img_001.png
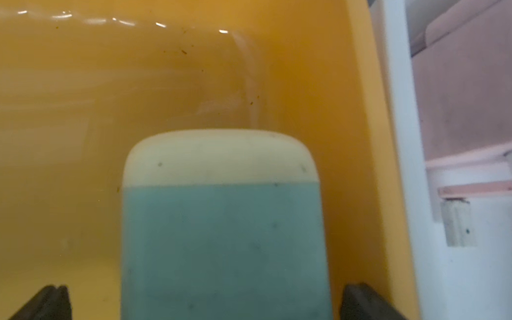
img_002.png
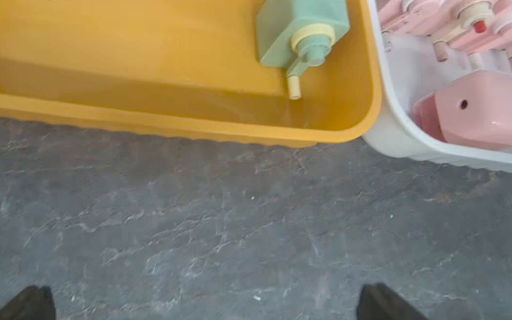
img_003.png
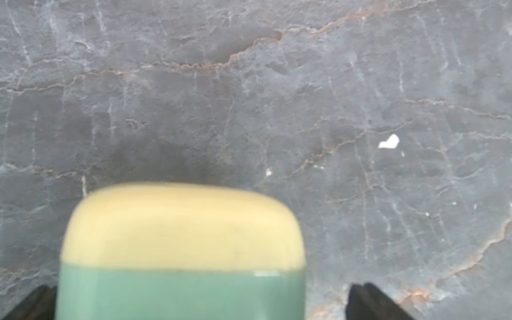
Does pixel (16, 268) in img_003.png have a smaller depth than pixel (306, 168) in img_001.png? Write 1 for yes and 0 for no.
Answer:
0
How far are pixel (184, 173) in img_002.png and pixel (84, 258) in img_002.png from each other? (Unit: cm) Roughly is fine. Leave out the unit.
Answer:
10
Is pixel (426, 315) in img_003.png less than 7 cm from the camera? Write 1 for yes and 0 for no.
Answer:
0
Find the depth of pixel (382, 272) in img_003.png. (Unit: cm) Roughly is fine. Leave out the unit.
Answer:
17
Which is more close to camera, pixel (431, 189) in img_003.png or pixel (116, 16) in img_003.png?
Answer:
pixel (116, 16) in img_003.png
